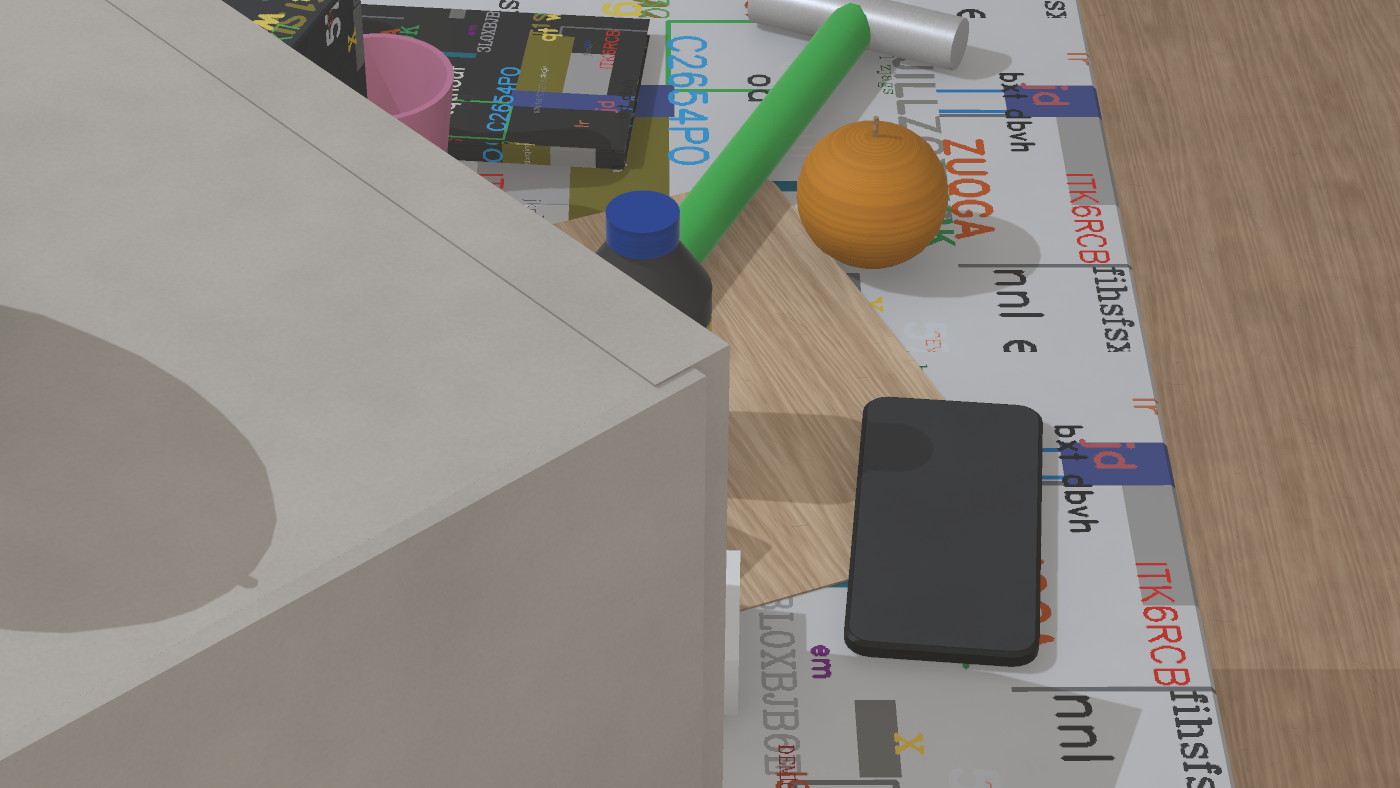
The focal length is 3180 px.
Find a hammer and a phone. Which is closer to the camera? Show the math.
Hammer: at (808, 94), depth: about 153.6 cm
Phone: at (947, 533), depth: about 130.2 cm
Depths: 130.2 < 153.6
Closer to the camera: phone
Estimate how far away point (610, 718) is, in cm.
58.5
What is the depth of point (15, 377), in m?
0.553
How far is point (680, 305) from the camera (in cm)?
128.5
